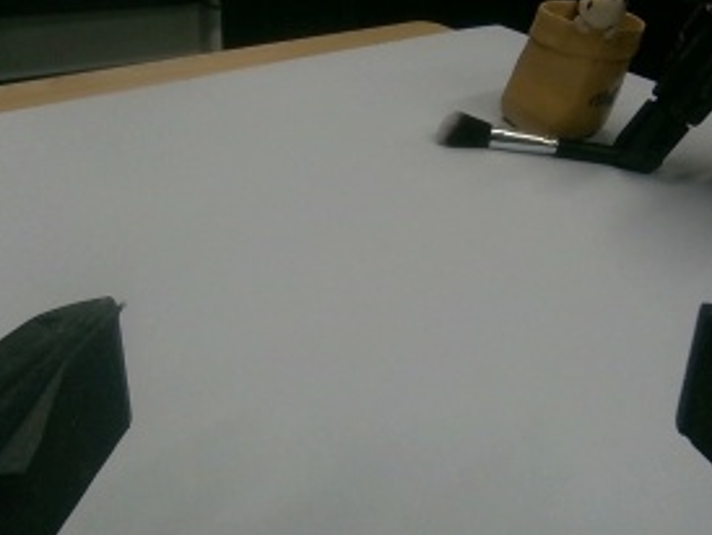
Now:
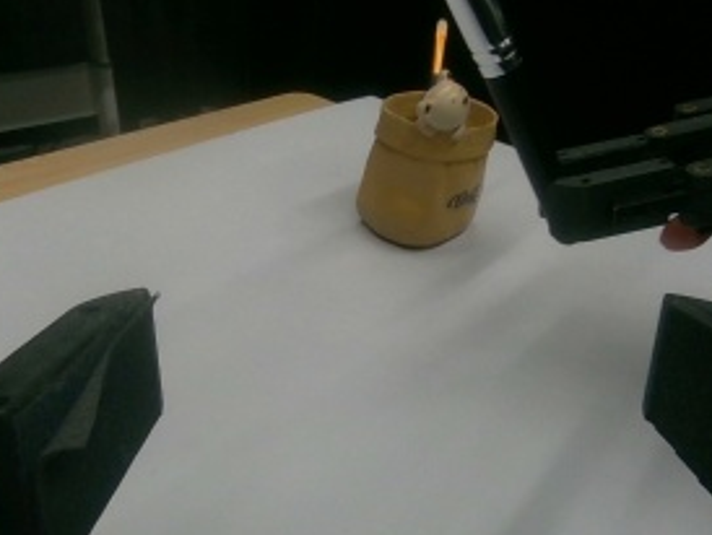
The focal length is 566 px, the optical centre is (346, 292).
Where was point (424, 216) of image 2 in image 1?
[567, 111]
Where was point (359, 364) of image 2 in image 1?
[513, 216]
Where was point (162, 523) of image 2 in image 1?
[375, 291]
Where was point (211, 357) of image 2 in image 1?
[391, 197]
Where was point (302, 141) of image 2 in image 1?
[440, 56]
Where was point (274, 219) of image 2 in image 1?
[425, 111]
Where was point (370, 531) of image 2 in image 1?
[535, 316]
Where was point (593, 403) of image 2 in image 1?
out of view
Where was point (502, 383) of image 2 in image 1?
[636, 242]
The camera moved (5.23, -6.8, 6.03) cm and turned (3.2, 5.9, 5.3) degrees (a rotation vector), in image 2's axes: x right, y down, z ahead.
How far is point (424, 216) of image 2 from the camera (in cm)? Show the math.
Same point in image 1: (567, 111)
Lens distortion: small
Without the rotation = (567, 111) rotated by (-3.2, -5.9, -5.3) degrees = (484, 134)
Shift in y = 134 - 216 = -82 px
Pixels from centre = 134 - 292 = -158 px
Depth = (focal length * move down - pixels from centre * move ahead) / shift = (566 * (-6.8) - (-158) * 6.03) / (-82) = (-3848.8 - (-952.74)) / (-82) = -2896.06 / (-82) = 35.3 cm
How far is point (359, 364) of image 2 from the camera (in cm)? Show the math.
Same point in image 1: (513, 216)
Lens distortion: small
Without the rotation = (513, 216) rotated by (-3.2, -5.9, -5.3) degrees = (445, 237)
Shift in y = 237 - 364 = -127 px
Pixels from centre = 237 - 292 = -55 px
Depth = (focal length * move down - pixels from centre * move ahead) / shift = (566 * (-6.8) - (-55) * 6.03) / (-127) = (-3848.8 - (-331.65)) / (-127) = -3517.15 / (-127) = 27.7 cm
